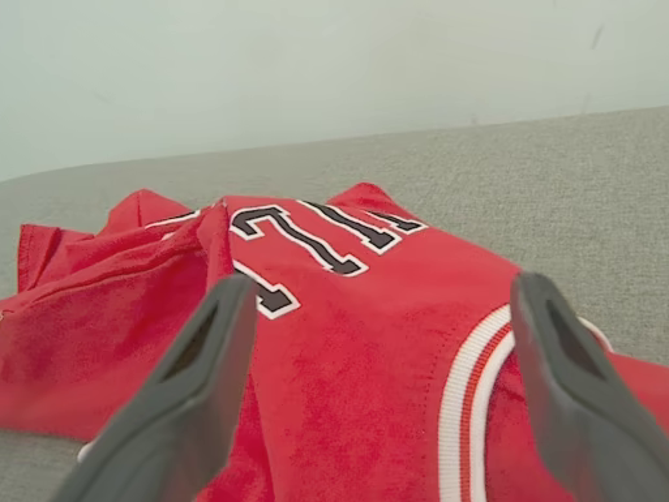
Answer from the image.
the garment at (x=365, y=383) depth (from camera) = 186 mm
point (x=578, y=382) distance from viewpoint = 82 mm
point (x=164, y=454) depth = 76 mm
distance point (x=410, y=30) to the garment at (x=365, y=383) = 451 mm
